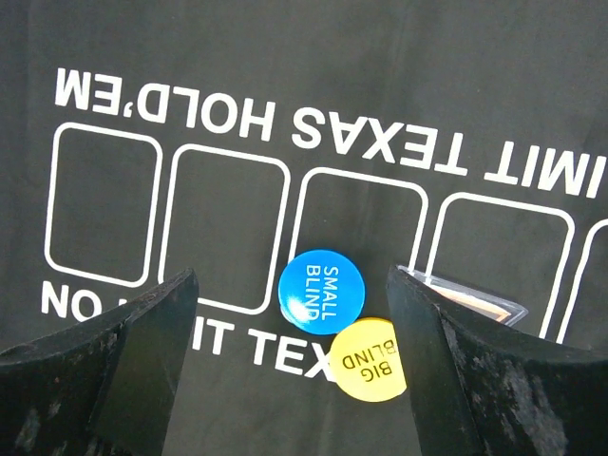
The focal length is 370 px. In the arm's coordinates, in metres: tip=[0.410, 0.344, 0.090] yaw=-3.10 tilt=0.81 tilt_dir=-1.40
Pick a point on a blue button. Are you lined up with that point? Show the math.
Blue button: pixel (321, 292)
Where the gripper would land if lowered vertically: (310, 256)
Gap right in the image ≈ 0.006 m
Gap up in the image ≈ -0.020 m
Image right, in the arm's axes = (cos(yaw), sin(yaw)) = (cos(-3.10), sin(-3.10)) = (-0.999, -0.042)
Image up, in the arm's axes = (-sin(yaw), cos(yaw)) = (0.042, -0.999)
Move = gap right · image right + gap up · image up = 0.006 · (-0.999, -0.042) + (-0.020) · (0.042, -0.999) = (-0.007, 0.020) m
Goal = tip + move = (0.410, 0.344) + (-0.007, 0.020) = (0.403, 0.364) m
Length of the move = √((-0.007)² + 0.020²) = 0.021 m
Lined up (within 0.02 m)? 0.021 ≥ 0.02, so no
